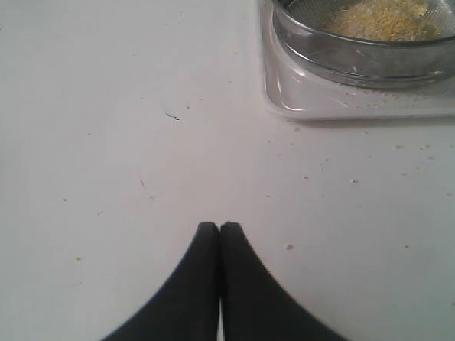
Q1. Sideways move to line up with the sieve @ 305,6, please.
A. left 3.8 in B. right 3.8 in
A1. B. right 3.8 in

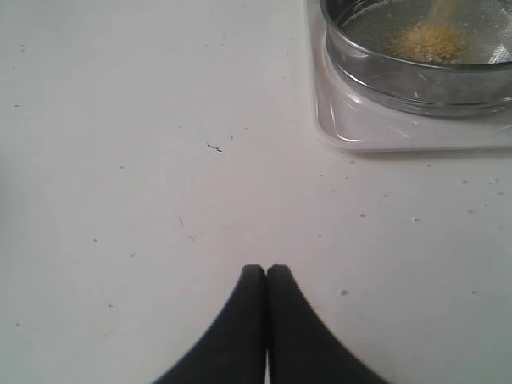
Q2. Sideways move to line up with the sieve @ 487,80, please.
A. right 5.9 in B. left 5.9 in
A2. A. right 5.9 in

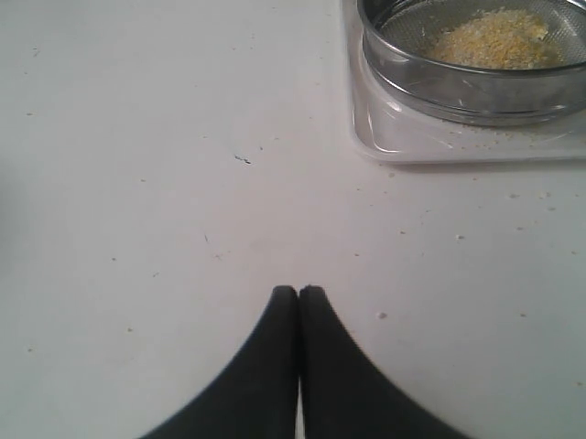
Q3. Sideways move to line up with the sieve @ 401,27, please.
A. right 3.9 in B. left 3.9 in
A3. A. right 3.9 in

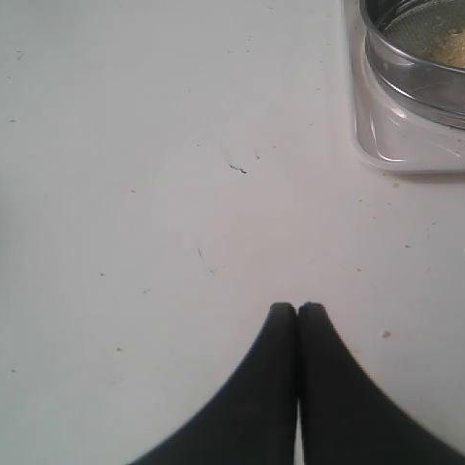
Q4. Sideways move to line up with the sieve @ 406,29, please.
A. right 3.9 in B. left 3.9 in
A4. A. right 3.9 in

